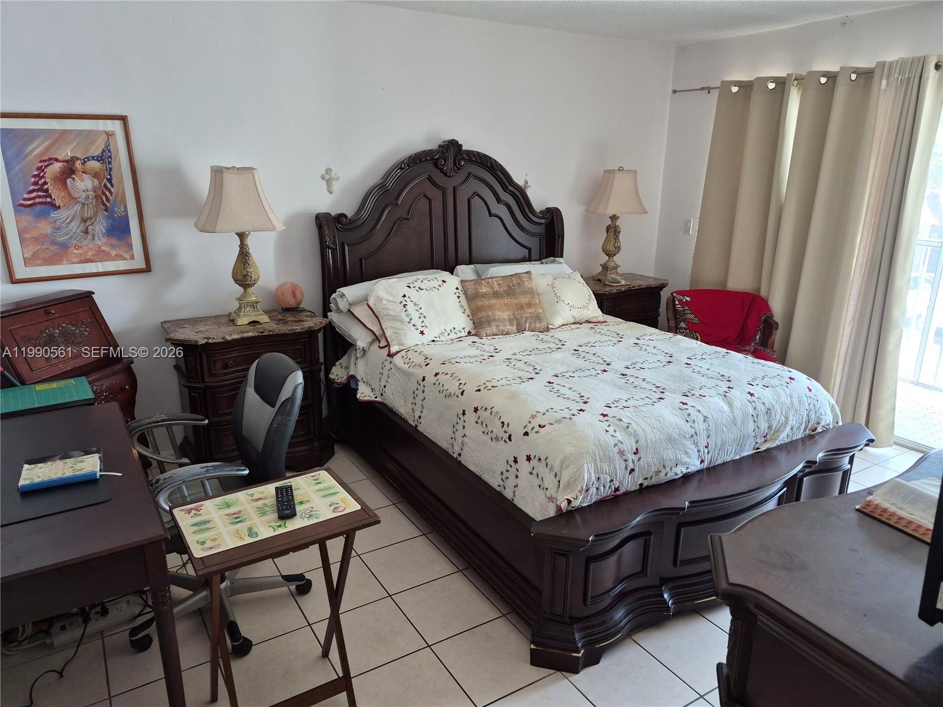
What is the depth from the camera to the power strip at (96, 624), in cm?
222.3
